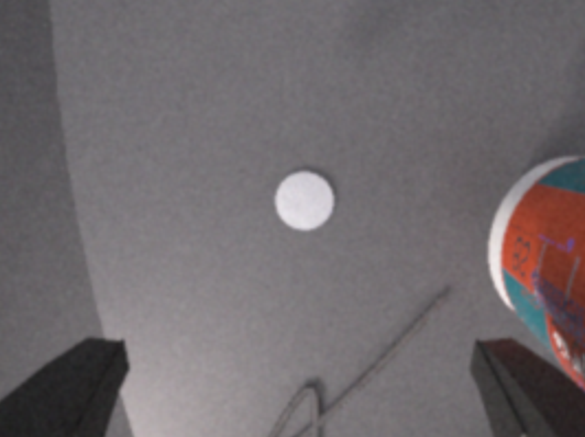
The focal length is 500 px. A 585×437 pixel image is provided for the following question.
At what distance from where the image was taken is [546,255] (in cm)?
11.4

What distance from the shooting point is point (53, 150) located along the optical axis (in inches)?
36.81

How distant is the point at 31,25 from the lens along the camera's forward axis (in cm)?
90.5

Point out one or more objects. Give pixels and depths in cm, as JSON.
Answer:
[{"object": "coin", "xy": [304, 200], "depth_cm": 17.2}]

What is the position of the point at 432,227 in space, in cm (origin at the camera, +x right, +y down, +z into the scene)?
(4.8, 0.4, 16.9)

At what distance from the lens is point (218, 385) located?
0.189m

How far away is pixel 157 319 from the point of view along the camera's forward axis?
0.189m

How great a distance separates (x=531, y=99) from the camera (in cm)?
15.8

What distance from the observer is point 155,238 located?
0.184 meters

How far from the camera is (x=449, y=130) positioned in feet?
0.536

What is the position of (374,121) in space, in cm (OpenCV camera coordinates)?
(2.8, -3.3, 16.7)
